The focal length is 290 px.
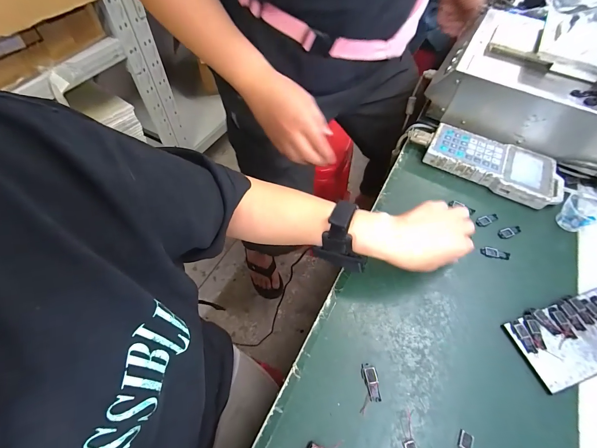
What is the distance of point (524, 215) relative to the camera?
0.466 meters

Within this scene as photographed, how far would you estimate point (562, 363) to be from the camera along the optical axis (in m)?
0.338

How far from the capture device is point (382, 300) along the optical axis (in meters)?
0.379

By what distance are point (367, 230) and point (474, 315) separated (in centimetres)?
19.4

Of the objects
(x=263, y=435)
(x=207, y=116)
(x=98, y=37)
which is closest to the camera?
(x=263, y=435)

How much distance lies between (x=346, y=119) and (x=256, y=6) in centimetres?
38.2

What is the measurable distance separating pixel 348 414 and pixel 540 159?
0.518m

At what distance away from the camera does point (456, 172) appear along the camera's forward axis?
19.77 inches

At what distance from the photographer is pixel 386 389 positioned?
0.328 metres

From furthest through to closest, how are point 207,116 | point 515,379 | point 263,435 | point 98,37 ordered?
1. point 207,116
2. point 98,37
3. point 515,379
4. point 263,435

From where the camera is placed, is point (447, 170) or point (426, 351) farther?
point (447, 170)

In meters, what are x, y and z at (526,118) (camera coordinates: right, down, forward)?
(0.388, -0.179, 0.489)

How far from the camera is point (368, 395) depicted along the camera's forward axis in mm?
324

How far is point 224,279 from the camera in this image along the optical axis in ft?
3.752

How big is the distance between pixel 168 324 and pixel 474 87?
0.585 meters

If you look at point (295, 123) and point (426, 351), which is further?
point (295, 123)

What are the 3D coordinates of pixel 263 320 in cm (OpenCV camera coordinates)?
(-13.1, 36.1, 107.3)

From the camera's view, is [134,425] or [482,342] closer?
[134,425]

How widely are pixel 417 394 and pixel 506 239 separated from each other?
27.2 centimetres

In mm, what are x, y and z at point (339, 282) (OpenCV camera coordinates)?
(57, 80, 394)

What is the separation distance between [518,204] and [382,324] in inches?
12.80

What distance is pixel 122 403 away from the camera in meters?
0.206

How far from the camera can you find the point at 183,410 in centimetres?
29.9
